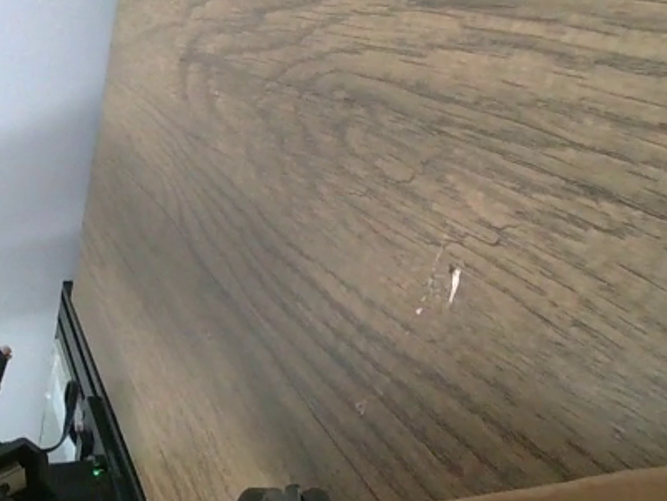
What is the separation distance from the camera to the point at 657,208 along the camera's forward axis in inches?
6.05

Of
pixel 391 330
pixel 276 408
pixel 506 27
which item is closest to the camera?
pixel 506 27

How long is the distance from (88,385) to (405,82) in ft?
1.553

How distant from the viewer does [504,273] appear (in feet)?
0.619

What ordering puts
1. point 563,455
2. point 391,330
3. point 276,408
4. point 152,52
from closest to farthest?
1. point 563,455
2. point 391,330
3. point 276,408
4. point 152,52

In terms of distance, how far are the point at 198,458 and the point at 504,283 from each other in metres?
0.240

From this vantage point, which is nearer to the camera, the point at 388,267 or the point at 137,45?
the point at 388,267

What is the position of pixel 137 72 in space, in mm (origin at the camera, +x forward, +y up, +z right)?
(516, 143, -157)

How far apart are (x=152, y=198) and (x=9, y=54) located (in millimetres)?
270

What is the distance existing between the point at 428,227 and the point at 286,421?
0.117m

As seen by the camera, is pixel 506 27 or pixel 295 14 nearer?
pixel 506 27

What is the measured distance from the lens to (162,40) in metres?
0.466

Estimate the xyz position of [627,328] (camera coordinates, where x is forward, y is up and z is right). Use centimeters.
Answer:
(15.7, -1.8, 6.8)

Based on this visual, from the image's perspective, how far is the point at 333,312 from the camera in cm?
25.8

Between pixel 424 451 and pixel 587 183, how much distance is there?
0.317 ft

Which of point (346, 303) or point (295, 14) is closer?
point (346, 303)

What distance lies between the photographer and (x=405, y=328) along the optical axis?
222mm

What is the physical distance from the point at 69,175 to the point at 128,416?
30.8 cm

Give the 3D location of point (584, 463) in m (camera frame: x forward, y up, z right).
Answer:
(0.162, -0.053, 0.062)

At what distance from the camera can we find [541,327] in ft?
0.580

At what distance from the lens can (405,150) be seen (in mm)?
230

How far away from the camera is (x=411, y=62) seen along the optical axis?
0.756 ft

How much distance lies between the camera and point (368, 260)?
242 millimetres
